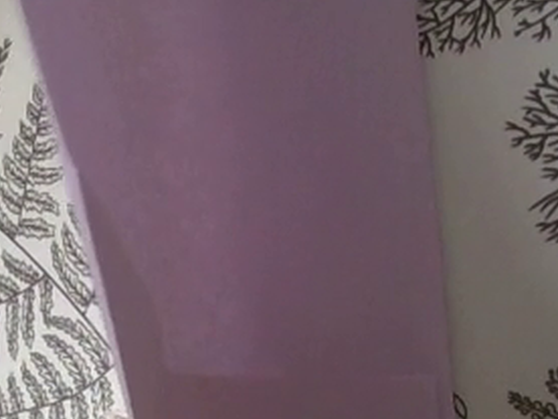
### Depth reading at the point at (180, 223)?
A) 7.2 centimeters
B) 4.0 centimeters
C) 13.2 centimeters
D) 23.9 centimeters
C

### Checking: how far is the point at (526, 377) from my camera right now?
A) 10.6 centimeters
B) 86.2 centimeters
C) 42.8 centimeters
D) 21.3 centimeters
A

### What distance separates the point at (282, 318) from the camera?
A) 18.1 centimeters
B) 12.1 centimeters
B

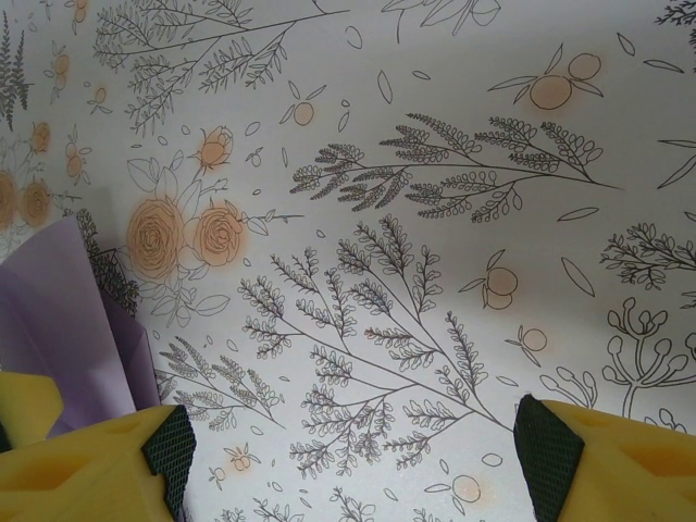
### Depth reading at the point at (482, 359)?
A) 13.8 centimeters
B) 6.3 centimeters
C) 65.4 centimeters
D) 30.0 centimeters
A

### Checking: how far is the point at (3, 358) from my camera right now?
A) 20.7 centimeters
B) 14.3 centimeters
A

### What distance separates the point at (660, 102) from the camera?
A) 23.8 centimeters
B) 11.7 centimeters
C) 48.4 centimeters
B

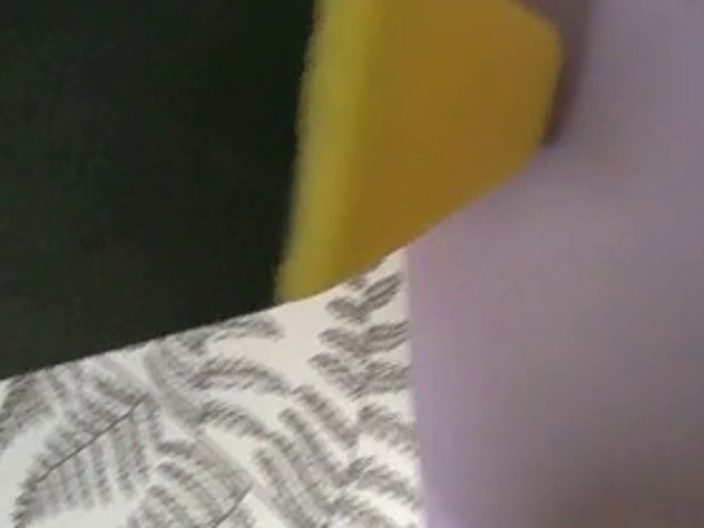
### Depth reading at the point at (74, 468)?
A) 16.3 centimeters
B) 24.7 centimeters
A

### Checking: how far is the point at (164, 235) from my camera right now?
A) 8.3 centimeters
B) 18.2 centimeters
A

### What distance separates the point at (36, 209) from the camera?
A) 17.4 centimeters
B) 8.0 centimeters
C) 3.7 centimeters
B

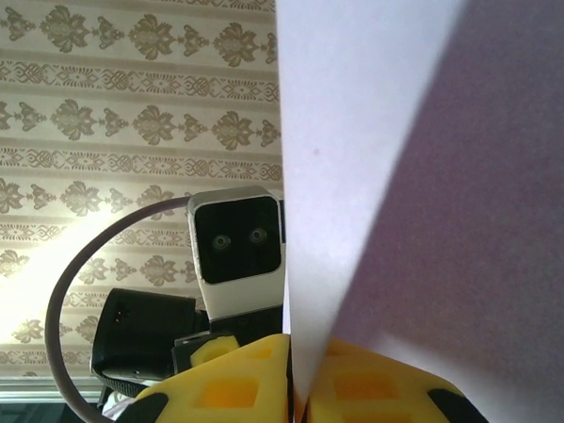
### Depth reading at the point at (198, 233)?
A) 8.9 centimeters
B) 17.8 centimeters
B

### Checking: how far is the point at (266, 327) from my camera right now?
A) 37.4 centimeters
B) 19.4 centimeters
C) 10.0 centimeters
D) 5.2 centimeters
B

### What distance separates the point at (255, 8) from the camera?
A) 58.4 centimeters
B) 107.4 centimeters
A

